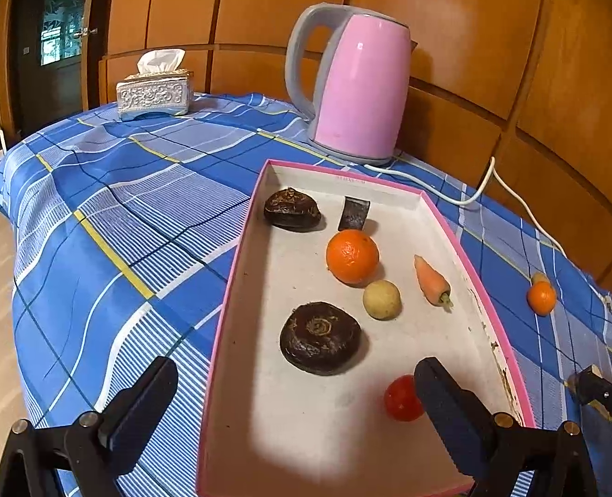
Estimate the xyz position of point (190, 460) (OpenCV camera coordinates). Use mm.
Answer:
(-60, 110, 109)

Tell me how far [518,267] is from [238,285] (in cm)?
36.4

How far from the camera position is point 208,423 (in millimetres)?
95

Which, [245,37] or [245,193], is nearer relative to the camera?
[245,193]

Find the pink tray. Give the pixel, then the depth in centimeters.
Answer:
[224,318], 13.6 centimeters

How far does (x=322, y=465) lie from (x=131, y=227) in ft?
0.77

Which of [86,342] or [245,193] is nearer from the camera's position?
[86,342]

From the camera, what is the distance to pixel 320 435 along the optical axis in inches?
4.80

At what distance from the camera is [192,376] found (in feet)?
0.45

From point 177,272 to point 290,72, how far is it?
12.74 inches

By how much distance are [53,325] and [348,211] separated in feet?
0.94

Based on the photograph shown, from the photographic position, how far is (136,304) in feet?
0.54

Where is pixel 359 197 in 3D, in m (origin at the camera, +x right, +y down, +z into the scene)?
(0.061, -0.059, 0.316)

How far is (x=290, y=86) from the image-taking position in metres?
0.37

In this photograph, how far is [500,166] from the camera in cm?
45.2

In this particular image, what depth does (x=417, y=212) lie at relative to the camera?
310 mm

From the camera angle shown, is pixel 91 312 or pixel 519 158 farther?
pixel 519 158

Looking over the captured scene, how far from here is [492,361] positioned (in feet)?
0.53
